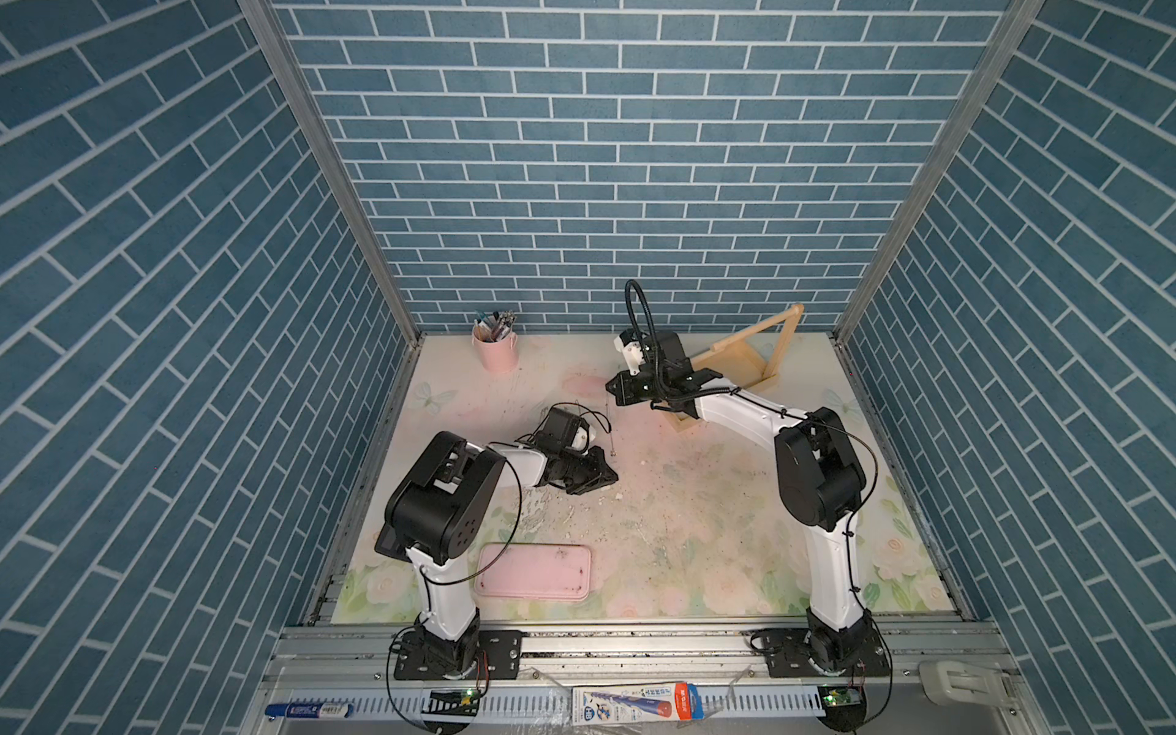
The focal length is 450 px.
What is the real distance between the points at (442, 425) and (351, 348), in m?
0.26
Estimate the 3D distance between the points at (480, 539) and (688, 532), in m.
0.41
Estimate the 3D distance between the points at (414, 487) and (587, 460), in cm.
39.7
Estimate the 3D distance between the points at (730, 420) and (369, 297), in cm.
88.8
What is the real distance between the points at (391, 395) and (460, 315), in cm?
27.4
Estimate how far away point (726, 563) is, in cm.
85.6
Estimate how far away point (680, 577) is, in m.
0.84
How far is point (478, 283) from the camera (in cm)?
114.3
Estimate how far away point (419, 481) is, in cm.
52.4
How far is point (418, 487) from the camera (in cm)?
52.8
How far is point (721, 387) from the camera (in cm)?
70.6
